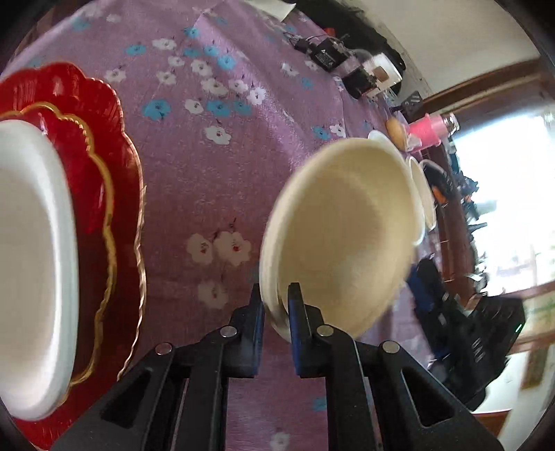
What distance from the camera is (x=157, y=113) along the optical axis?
0.123 metres

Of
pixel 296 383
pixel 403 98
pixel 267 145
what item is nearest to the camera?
pixel 296 383

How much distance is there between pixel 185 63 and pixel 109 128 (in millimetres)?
136

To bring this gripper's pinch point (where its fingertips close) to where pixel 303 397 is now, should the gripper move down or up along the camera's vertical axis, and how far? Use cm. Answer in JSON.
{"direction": "down", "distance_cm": 10.8}

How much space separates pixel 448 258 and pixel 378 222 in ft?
3.394

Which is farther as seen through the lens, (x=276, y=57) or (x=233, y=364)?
(x=276, y=57)

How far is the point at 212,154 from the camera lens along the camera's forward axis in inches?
5.75

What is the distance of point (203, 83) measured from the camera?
0.493 feet

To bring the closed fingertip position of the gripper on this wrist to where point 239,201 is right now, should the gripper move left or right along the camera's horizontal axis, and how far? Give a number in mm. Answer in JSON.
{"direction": "left", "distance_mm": 27}

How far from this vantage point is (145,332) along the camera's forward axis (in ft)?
0.307

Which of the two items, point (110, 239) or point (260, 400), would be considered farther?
point (260, 400)

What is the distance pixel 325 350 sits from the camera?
0.226 feet

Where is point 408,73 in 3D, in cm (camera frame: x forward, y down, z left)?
(112.6, -132.2, -108.8)

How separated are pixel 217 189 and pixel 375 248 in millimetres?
139

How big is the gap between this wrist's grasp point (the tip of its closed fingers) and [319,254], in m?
0.046

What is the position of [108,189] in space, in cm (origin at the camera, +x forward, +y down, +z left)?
(7.3, -2.0, 7.6)

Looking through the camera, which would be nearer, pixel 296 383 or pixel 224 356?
pixel 224 356

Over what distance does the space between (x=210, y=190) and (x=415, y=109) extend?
66.6cm

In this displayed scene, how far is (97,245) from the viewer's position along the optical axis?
8.2 centimetres

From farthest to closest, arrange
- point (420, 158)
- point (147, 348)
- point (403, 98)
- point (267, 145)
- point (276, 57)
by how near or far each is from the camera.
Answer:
point (403, 98) > point (420, 158) > point (276, 57) > point (267, 145) > point (147, 348)

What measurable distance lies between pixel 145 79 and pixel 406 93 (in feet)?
6.691

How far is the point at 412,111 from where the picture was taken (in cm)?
47.0

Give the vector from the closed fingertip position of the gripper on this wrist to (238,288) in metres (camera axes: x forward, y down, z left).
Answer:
(0.007, 0.002, 0.025)

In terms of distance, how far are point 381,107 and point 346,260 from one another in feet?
1.669

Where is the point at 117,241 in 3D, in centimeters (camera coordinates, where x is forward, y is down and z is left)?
(7.3, 0.3, 6.8)

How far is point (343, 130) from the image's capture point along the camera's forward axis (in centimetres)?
25.6

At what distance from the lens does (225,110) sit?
0.526 feet
